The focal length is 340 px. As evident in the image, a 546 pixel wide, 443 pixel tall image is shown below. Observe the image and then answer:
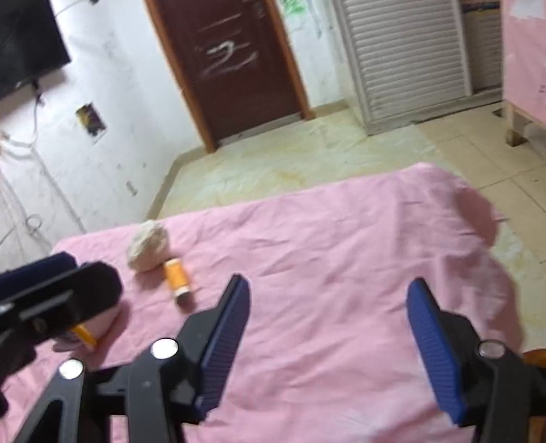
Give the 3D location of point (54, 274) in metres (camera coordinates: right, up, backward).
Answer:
(-0.127, -0.031, -0.161)

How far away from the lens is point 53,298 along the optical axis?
0.10 meters

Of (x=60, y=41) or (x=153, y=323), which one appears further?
(x=60, y=41)

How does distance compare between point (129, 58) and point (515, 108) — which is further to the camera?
point (129, 58)

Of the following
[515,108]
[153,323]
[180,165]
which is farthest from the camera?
[180,165]

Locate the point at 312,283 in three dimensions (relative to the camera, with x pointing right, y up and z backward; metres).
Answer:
(0.028, -0.046, -0.243)

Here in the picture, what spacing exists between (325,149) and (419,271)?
1917 mm

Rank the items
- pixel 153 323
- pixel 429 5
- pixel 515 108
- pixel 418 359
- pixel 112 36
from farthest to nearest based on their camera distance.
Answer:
pixel 112 36, pixel 429 5, pixel 515 108, pixel 153 323, pixel 418 359

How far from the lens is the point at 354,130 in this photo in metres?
2.12

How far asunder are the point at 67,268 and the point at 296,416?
0.501ft

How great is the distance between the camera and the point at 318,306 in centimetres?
22.7

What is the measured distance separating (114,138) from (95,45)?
660mm

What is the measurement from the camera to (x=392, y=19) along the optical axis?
1.55 metres

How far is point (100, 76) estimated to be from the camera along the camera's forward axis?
1.81 metres

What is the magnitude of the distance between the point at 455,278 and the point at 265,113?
99.43 inches

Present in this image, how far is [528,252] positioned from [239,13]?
2308mm

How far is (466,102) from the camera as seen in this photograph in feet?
5.92

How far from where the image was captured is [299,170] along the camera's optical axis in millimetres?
1949

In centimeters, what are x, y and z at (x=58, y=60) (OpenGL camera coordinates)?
(-112.6, 77.0, -129.7)

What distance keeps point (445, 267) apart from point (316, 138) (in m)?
2.10

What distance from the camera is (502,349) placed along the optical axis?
6.6 cm

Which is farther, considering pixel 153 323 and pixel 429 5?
pixel 429 5

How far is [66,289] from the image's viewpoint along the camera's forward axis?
10.2cm
